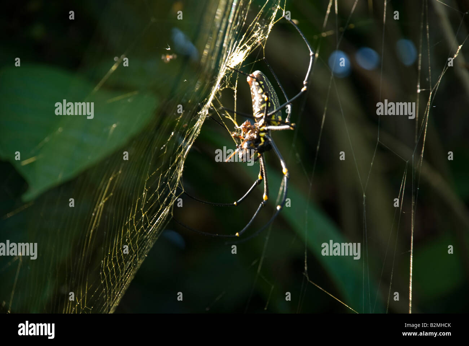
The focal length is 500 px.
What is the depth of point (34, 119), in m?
0.234
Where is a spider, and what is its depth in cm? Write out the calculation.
Pixel: (262, 135)
Edge pixels: (235, 236), (292, 20)
Size in the image = √((292 − 235)² + (236 − 20)²) = 223 px
True size ≈ 11.0 cm
Distance = focal length × true size / size in the image = 500 × 11.0 / 223 = 24.7 cm
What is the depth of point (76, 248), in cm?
22.6
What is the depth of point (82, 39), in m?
0.254
